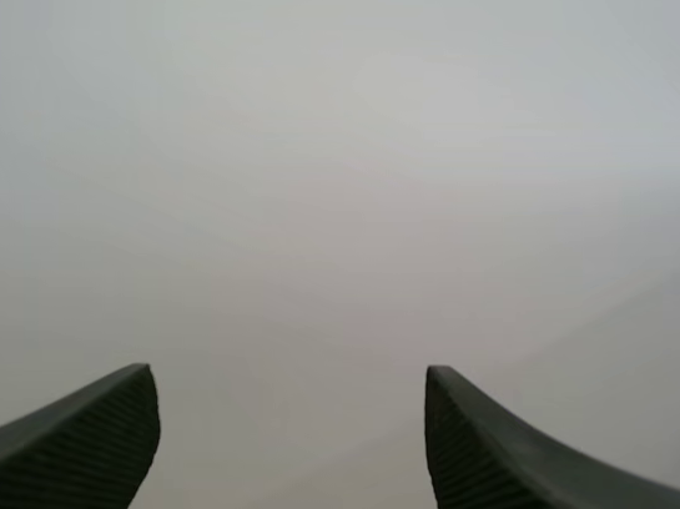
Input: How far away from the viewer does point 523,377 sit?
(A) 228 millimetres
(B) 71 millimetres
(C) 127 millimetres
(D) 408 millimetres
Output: (D)
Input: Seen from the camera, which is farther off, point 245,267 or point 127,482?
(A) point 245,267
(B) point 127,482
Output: (A)
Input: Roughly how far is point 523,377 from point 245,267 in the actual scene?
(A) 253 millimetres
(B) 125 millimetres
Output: (A)
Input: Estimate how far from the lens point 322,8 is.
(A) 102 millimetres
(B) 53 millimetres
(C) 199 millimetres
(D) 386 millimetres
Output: (D)
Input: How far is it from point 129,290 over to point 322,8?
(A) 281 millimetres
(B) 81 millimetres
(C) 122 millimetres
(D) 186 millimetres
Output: (A)
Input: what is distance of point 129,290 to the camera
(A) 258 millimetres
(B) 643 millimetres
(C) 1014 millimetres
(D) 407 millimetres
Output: (D)
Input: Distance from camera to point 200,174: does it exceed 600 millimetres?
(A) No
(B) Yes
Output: (A)
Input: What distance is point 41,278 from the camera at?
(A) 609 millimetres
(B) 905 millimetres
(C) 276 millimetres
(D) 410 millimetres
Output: (D)
